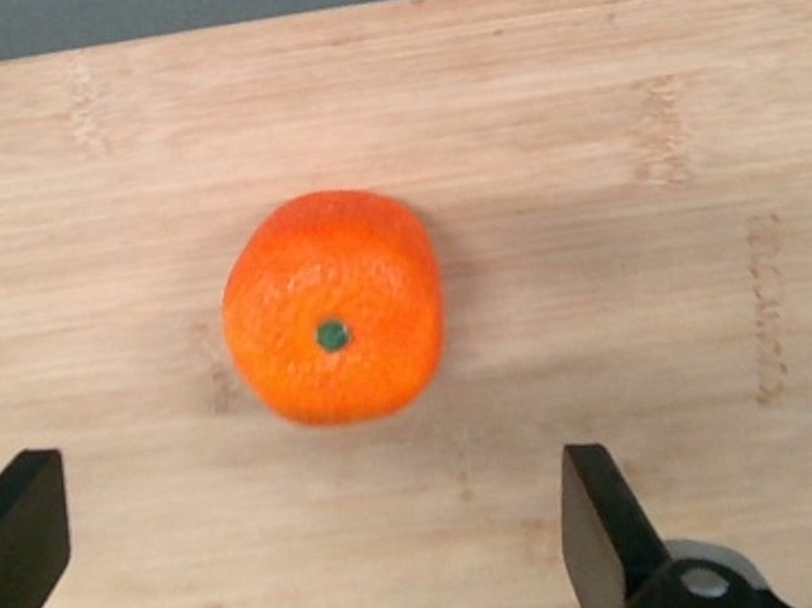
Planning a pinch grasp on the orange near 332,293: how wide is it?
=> approx. 6.1cm
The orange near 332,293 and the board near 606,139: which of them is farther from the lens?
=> the board
